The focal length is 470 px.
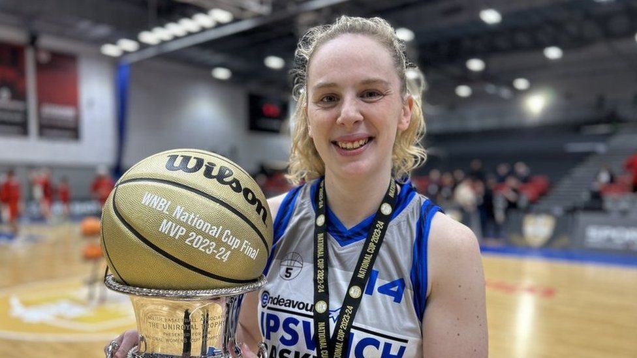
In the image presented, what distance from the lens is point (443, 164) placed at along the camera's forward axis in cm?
1872

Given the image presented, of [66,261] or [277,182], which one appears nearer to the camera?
[66,261]

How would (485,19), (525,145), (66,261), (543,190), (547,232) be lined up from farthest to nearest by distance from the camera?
(525,145) → (543,190) → (485,19) → (547,232) → (66,261)

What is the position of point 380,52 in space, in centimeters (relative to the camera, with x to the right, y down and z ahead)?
(12, -25, 93)

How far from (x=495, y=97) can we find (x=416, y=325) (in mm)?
19405

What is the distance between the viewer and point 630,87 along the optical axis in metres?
15.3

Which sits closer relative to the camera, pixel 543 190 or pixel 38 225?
pixel 38 225

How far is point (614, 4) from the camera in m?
9.89

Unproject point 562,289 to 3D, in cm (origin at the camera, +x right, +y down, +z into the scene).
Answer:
(258, 117, 498)

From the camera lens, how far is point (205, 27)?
10.4 m

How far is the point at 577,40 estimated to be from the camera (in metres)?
12.1

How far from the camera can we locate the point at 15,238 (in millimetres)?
8336

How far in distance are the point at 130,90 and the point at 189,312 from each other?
14.4 meters

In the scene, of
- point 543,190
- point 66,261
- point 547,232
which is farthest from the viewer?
point 543,190

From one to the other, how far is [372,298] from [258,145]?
16548 millimetres

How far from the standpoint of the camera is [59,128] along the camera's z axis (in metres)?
12.1

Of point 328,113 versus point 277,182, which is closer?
point 328,113

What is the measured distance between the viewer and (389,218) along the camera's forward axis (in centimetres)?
100

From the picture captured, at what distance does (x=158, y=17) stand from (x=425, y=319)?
1170 cm

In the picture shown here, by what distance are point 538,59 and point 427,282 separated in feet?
51.3

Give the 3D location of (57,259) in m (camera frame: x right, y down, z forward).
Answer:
(-3.56, 1.10, 6.40)

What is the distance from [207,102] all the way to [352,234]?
15.5 m

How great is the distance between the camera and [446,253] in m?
0.90
